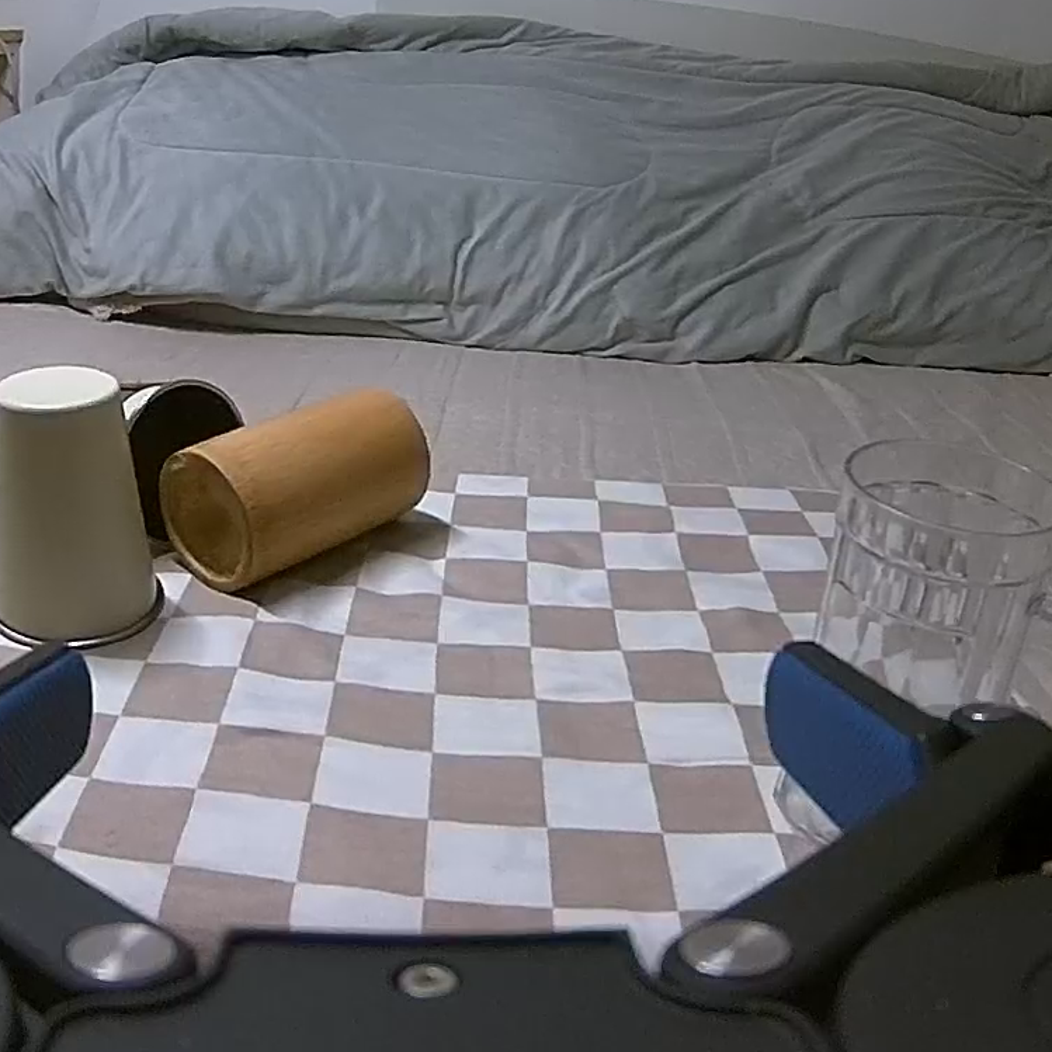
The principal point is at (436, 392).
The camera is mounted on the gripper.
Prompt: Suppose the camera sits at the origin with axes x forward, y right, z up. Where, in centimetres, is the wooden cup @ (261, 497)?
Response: (44.5, -7.7, -4.6)

